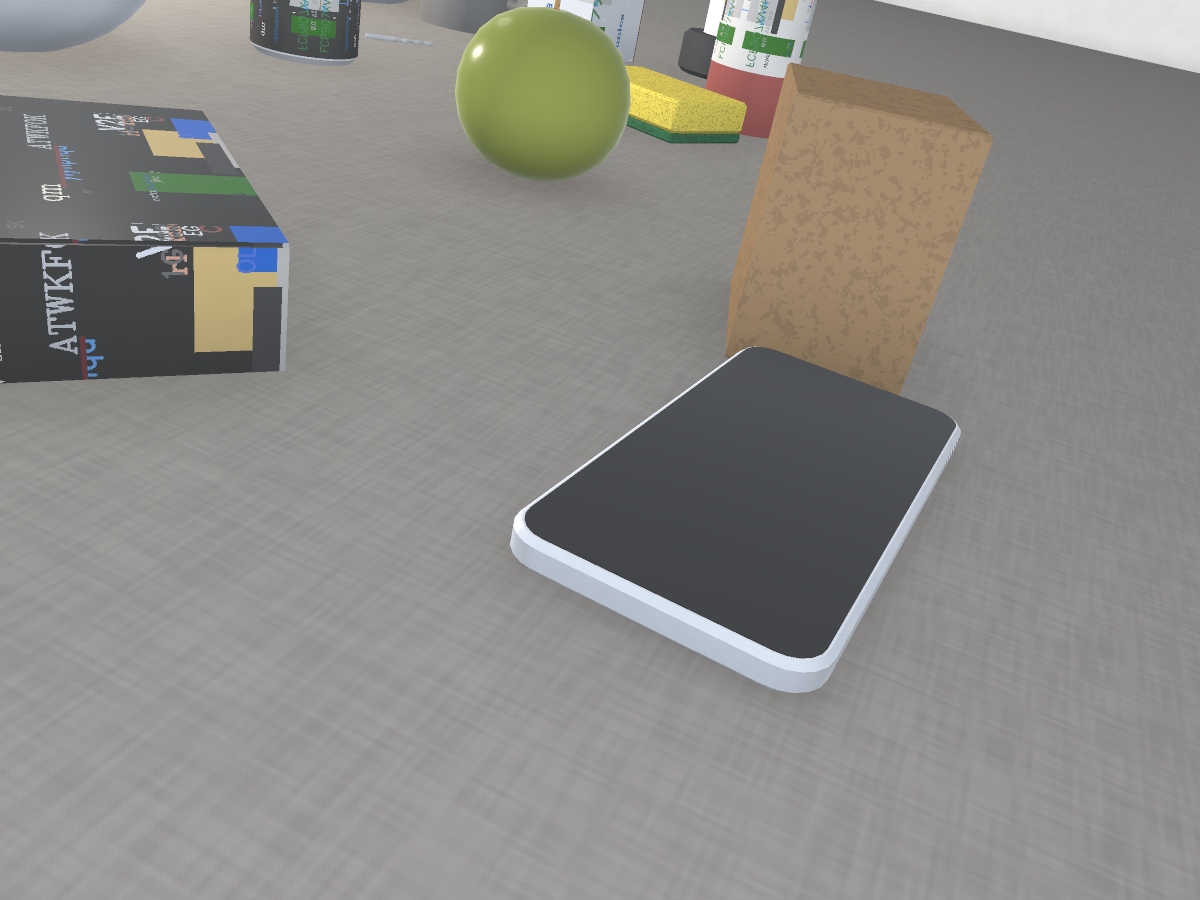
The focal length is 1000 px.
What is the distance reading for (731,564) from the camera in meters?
0.203

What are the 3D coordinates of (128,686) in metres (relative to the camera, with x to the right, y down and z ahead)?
(-0.074, 0.037, 0.157)

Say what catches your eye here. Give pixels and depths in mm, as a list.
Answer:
- sponge (681,110): 600 mm

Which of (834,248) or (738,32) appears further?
(738,32)

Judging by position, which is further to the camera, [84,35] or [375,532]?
[84,35]

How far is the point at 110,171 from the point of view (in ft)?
0.868

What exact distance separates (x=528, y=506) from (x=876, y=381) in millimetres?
155

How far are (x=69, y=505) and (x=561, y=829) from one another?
0.383ft

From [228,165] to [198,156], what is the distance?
0.034 feet

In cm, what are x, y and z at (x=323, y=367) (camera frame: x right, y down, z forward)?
(-7.3, -2.2, 26.4)

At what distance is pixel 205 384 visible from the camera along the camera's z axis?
24.5 centimetres

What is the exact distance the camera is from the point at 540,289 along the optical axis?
0.346m

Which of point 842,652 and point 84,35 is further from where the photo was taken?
point 84,35

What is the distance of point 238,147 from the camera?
0.429 m

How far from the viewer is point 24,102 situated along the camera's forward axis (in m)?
0.306

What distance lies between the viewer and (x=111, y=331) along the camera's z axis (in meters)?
0.233

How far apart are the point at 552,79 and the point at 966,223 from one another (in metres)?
0.272

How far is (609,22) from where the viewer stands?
2.715ft
